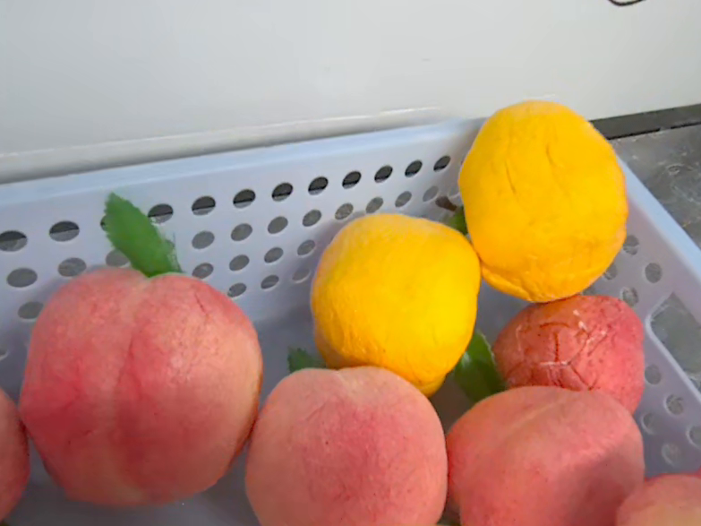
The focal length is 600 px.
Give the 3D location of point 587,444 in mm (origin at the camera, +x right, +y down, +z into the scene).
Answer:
(74, 53, 178)

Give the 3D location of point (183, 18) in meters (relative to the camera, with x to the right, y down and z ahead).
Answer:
(-0.076, -0.103, 0.296)

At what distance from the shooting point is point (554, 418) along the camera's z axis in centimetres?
18.7

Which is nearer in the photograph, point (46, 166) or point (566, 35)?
point (46, 166)

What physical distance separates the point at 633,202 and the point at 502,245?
69mm

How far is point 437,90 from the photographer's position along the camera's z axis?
0.40 metres

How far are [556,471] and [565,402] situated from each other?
2.7cm

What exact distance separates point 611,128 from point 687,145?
0.06 meters

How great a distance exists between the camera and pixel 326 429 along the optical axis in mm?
170

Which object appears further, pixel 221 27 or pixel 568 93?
pixel 568 93

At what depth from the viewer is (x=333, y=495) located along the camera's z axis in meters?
0.16

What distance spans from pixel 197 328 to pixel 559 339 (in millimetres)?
137

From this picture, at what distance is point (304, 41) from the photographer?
33.4 cm

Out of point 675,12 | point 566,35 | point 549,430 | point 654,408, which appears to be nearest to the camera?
point 549,430

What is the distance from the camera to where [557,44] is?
423 mm

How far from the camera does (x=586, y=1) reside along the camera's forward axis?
16.15 inches

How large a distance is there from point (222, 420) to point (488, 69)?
30.8cm

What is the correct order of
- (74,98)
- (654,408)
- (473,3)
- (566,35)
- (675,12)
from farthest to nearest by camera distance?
1. (675,12)
2. (566,35)
3. (473,3)
4. (74,98)
5. (654,408)

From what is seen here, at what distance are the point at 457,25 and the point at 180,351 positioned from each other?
0.27 metres

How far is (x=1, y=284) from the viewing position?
19.3cm

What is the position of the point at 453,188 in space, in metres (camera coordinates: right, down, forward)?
(0.047, -0.030, 0.275)

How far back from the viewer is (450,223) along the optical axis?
254mm

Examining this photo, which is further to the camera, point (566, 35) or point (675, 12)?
point (675, 12)
